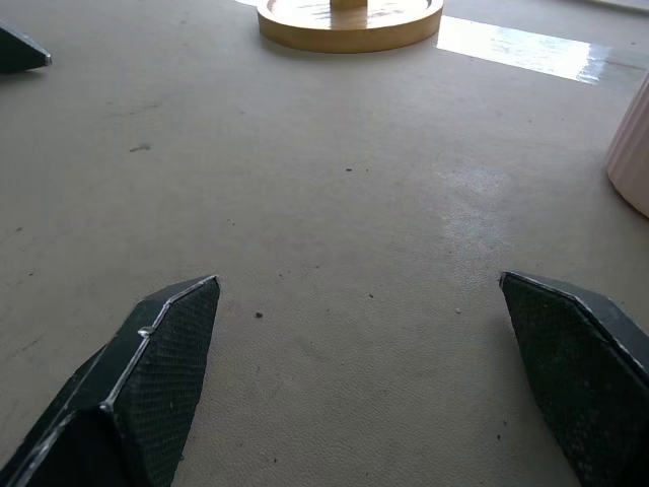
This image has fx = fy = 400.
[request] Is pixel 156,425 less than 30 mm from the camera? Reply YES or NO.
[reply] NO
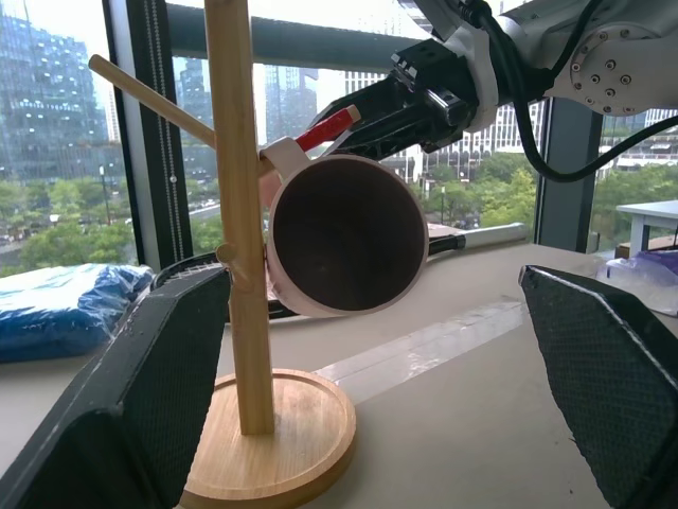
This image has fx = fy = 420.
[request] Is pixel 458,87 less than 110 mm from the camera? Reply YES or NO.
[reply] NO
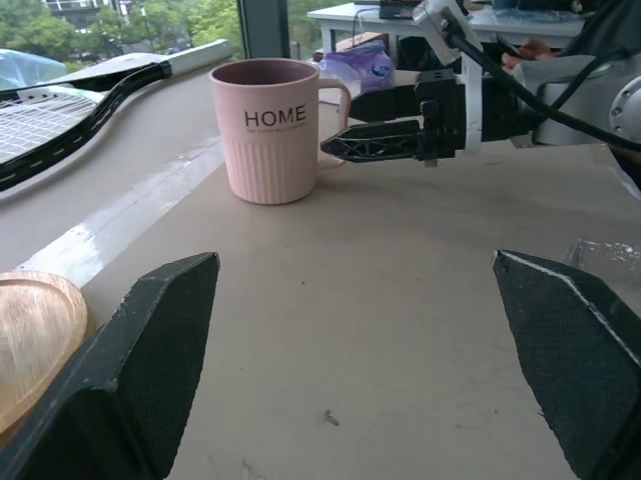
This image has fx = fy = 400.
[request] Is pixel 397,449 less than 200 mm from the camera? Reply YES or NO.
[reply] YES
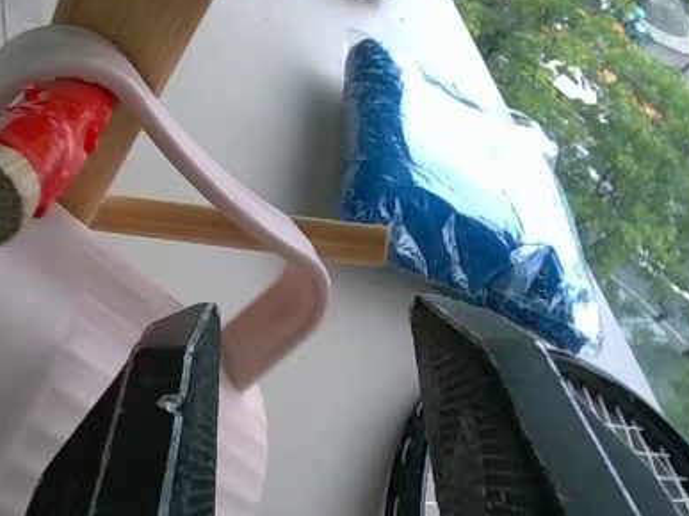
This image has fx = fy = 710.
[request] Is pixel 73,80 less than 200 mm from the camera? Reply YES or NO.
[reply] YES
